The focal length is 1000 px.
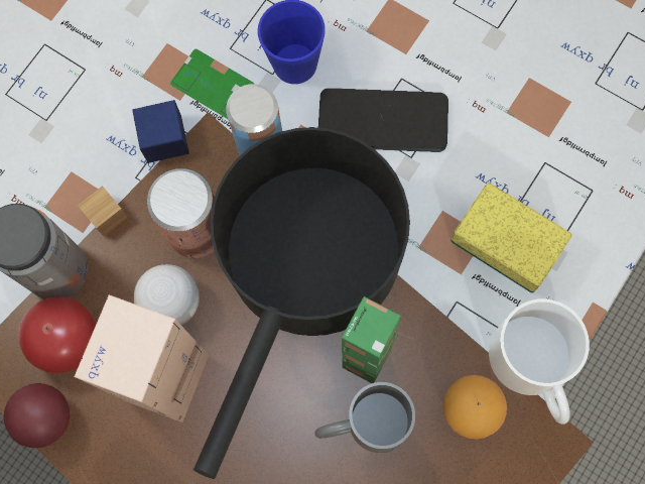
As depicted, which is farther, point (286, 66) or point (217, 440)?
point (286, 66)

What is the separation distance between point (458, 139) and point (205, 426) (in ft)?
1.397

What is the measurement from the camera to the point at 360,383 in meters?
1.069

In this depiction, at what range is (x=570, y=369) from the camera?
3.382 ft

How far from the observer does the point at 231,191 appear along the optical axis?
1049 mm

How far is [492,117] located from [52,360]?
554 mm

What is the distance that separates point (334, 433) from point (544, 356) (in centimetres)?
24.7

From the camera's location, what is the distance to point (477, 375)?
103.3cm

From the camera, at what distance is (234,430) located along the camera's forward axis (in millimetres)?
931

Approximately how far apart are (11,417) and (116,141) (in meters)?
0.335

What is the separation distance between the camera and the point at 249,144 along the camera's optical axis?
1.041 m

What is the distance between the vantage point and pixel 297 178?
112.5cm

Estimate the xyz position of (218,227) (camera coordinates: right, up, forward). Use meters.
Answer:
(-0.108, 0.015, 1.031)

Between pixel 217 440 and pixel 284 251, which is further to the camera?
pixel 284 251

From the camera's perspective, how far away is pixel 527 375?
1.063 meters

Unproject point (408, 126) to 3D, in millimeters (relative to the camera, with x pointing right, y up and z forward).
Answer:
(98, 131, 1133)
